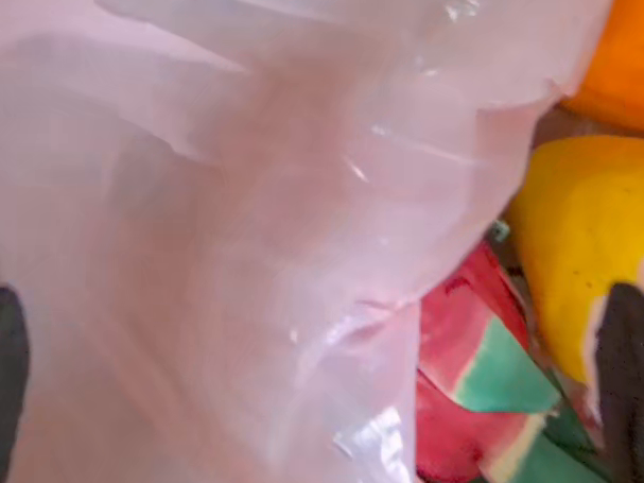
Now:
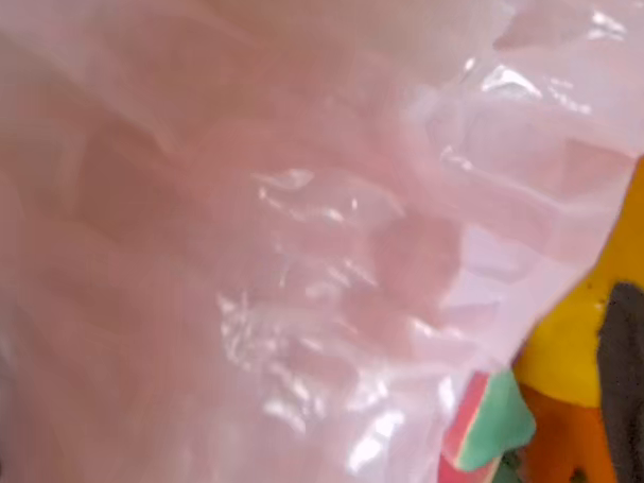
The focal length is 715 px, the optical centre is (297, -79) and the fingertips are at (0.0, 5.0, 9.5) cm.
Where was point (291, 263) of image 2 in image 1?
[273, 241]
